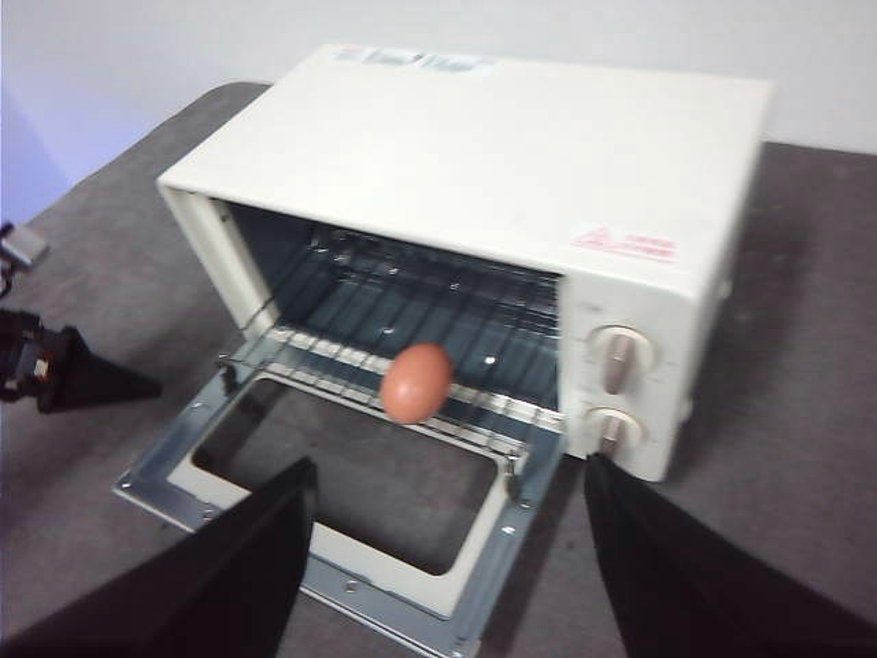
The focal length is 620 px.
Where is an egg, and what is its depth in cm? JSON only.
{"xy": [415, 384], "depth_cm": 41.0}
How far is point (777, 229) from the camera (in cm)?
59.6
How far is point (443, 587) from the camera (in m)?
0.400
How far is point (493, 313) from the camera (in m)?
0.540
